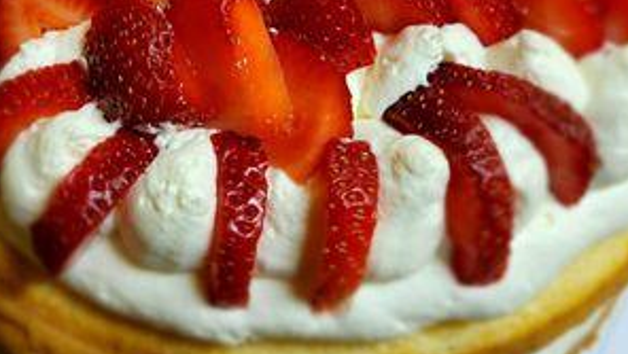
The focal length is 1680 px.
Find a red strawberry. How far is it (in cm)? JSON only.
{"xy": [465, 183], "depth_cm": 34.6}
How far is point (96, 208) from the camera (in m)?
0.338
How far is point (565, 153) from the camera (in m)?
0.356
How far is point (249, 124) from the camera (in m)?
0.347
